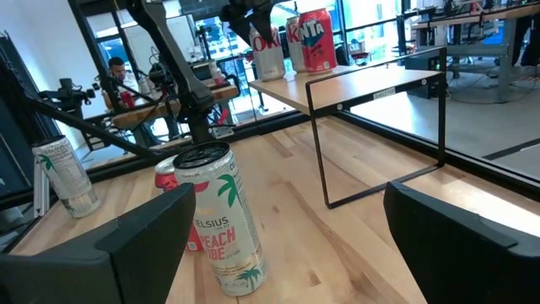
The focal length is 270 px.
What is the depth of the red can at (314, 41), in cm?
54.0
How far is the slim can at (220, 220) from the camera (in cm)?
25.0
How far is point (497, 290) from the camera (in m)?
0.062
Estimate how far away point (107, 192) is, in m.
0.632
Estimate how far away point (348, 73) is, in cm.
47.3
